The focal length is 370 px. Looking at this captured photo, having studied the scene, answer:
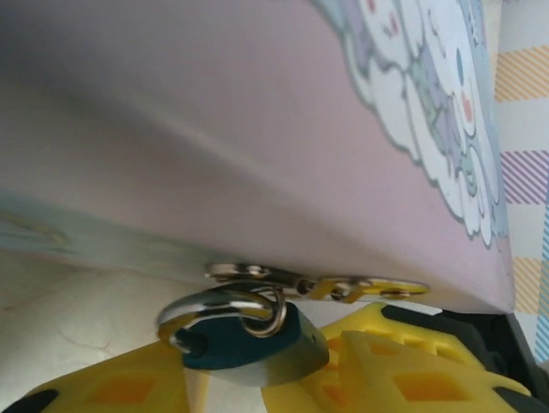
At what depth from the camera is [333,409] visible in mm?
90

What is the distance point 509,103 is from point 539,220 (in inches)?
8.04

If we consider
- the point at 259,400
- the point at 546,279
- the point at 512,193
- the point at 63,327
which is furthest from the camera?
the point at 512,193

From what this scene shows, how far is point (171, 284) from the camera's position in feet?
0.43

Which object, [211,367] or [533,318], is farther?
[533,318]

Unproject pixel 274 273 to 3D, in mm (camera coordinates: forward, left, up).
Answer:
(65, 0, -12)

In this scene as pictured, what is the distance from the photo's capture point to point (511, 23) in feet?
2.10

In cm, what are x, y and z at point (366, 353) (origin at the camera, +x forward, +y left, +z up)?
(7.6, -1.9, -3.1)

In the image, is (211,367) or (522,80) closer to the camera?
(211,367)

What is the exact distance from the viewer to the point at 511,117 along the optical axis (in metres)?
0.63

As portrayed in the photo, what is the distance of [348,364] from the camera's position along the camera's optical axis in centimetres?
8.1

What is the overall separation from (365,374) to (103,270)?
81mm

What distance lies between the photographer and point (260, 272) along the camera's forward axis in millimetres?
64

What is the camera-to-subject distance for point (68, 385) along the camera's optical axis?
6.4 cm

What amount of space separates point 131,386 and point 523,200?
69.3 cm

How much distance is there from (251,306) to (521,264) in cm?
67.6

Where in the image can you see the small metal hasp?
(351, 287)

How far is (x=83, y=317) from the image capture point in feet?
0.35
